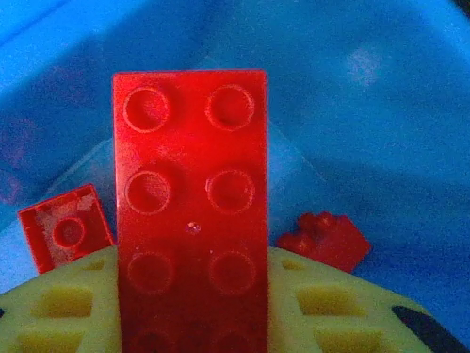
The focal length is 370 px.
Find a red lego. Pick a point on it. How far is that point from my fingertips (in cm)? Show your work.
Where the fingertips would meet: pixel (195, 267), depth ≈ 9.3 cm
Red lego: pixel (66, 227), depth ≈ 15.8 cm
Forward = object depth - fingertip depth = 15.8 - 9.3 = 6.5 cm
Right of the fingertips ≈ -5.5 cm
Down from the fingertips ≈ 0.7 cm
Total distance = sqrt(forward^2 + right^2 + down^2) = sqrt(6.5^2 + (-5.5)^2 + 0.7^2) = 8.5 cm
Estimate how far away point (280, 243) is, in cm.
18.1
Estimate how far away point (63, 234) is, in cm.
15.8
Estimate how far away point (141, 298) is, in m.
0.072
